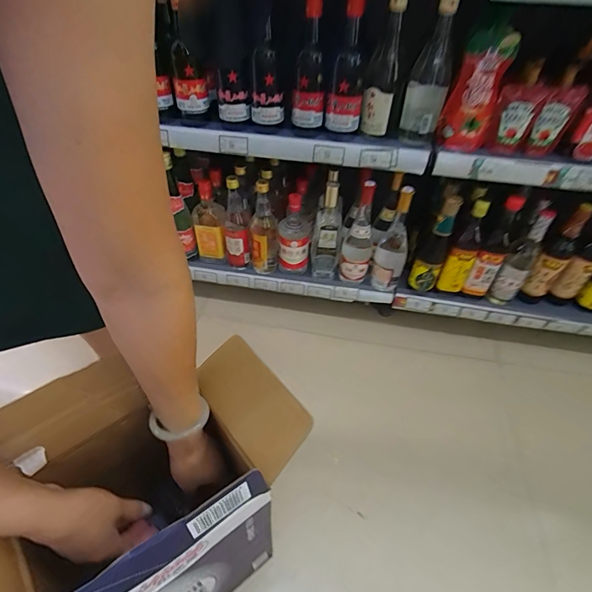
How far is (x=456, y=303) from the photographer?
0.923 meters

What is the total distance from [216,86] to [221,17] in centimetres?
12.5

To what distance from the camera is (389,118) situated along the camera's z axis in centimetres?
71.9

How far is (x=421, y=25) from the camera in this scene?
639 mm

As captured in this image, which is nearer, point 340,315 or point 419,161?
point 419,161

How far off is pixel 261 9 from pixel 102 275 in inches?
23.22

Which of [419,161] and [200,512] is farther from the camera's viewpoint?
[419,161]

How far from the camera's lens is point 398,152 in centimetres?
74.1

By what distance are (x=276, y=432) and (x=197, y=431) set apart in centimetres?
10.6

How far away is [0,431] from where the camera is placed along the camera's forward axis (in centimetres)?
36.7

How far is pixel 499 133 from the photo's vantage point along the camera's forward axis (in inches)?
28.23

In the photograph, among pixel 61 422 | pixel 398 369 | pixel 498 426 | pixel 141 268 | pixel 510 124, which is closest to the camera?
pixel 141 268

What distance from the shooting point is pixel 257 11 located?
0.636m

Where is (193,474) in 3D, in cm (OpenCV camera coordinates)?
(-13.2, 23.1, 46.6)

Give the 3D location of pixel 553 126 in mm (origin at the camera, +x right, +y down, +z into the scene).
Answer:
(488, -323, 710)

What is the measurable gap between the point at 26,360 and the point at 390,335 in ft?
2.745

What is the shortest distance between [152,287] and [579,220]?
2.926 feet

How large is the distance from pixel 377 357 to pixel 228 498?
29.23 inches

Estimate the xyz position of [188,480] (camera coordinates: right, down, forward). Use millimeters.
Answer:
(-141, 242, 471)

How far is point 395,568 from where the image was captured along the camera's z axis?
2.098ft

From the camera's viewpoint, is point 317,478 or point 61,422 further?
point 317,478

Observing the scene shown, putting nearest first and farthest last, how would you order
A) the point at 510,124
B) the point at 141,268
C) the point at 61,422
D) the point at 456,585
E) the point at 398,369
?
the point at 141,268
the point at 61,422
the point at 456,585
the point at 510,124
the point at 398,369

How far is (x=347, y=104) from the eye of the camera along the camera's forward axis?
69.2 cm
